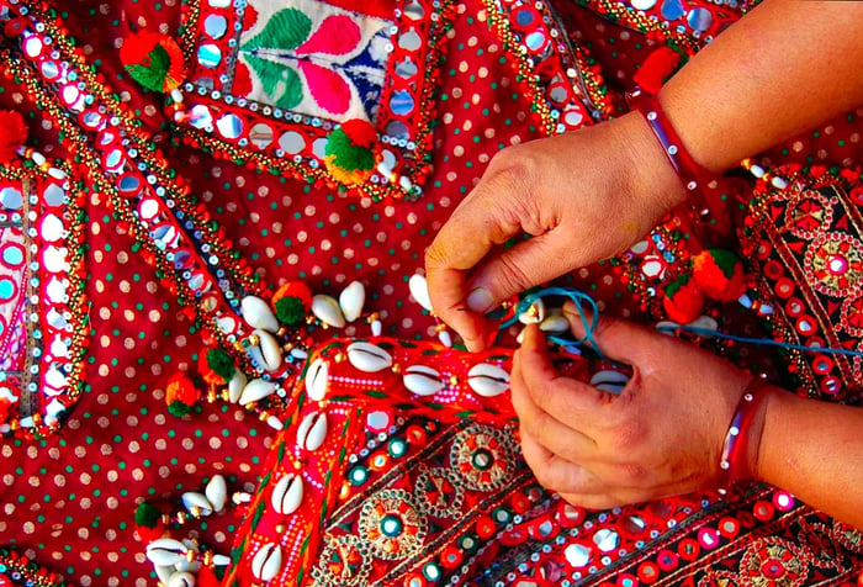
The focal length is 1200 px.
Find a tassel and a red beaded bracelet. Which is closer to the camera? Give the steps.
Tassel: at (351, 151), depth: about 57.0 cm
Red beaded bracelet: at (674, 152), depth: about 50.4 cm
Depths: 50.4 < 57.0
Closer to the camera: red beaded bracelet
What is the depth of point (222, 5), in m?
0.58
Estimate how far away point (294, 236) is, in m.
0.59
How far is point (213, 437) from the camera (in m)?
0.59
